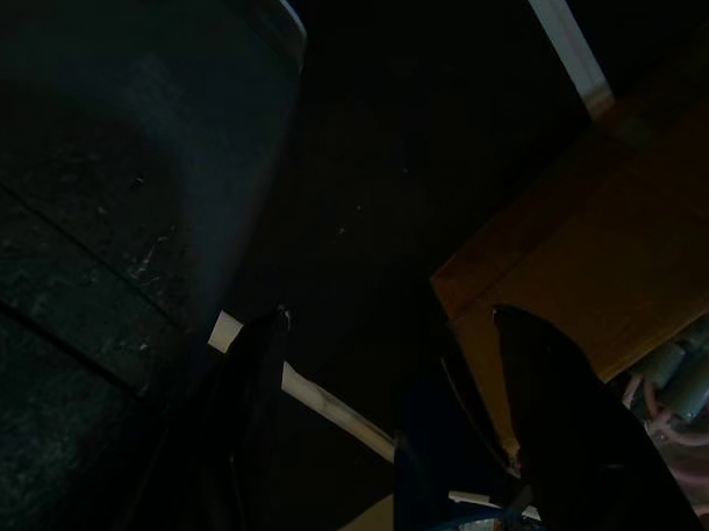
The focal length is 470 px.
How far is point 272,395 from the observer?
88 mm

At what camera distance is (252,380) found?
0.08m

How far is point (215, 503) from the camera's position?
0.06 metres

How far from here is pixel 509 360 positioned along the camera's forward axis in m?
0.10

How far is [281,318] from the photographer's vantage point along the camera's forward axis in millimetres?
92

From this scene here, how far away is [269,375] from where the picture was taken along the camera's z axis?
0.277 ft
